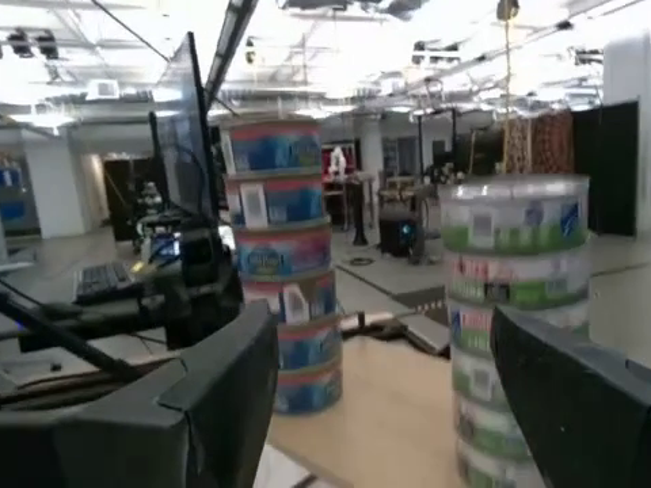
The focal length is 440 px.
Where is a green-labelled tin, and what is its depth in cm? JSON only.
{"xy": [516, 214], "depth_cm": 23.2}
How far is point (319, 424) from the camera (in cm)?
37.4
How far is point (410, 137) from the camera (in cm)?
536.3
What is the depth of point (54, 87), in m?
4.215
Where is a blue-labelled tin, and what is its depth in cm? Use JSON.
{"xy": [308, 387], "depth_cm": 37.9}
